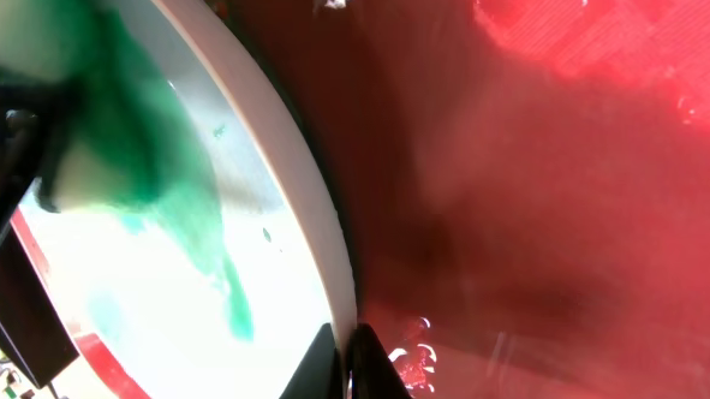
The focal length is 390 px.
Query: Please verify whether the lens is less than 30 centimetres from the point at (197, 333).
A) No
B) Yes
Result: B
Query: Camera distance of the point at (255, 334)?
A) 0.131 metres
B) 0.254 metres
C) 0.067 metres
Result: A
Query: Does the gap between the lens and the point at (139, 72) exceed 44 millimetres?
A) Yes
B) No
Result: A
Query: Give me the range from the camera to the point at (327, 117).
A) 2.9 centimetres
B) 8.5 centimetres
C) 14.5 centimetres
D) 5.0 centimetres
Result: B
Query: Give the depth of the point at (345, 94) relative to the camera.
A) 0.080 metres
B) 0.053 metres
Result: A
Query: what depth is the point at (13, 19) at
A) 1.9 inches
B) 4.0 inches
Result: B
